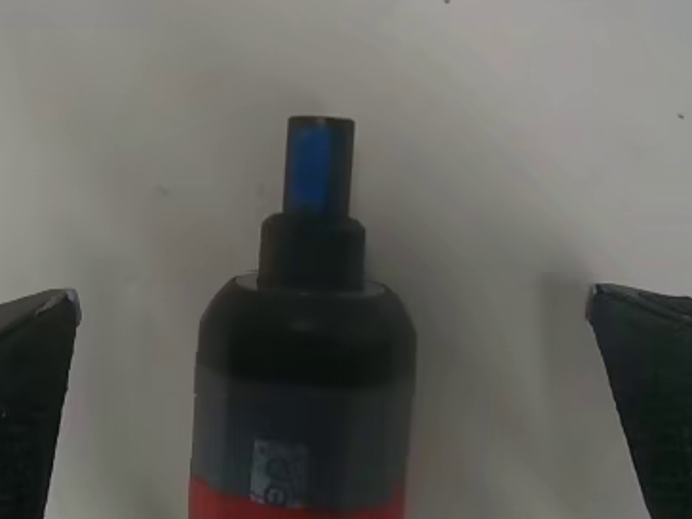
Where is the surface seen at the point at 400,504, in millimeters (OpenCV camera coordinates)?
(7, 33, 104)

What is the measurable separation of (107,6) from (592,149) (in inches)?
3.16

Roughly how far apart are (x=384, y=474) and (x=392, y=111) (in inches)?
2.14

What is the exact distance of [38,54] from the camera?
4.83 inches

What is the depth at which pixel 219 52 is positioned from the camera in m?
0.12

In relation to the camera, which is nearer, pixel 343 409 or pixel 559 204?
pixel 343 409

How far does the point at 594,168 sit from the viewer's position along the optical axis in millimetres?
115

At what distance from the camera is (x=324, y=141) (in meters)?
0.10

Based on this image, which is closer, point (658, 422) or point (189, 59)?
point (658, 422)

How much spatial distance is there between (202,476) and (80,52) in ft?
0.24

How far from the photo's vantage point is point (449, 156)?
0.12 m

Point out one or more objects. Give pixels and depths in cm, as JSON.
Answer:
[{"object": "electric screwdriver", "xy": [299, 489], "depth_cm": 9.3}]

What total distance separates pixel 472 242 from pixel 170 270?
4.9 cm

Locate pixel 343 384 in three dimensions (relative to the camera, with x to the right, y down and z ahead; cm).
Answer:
(0.0, 1.5, 9.2)

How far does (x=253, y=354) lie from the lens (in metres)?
0.09

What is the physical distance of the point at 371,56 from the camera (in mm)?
117

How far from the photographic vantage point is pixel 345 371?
9.3 cm

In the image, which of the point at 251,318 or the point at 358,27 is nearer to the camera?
the point at 251,318
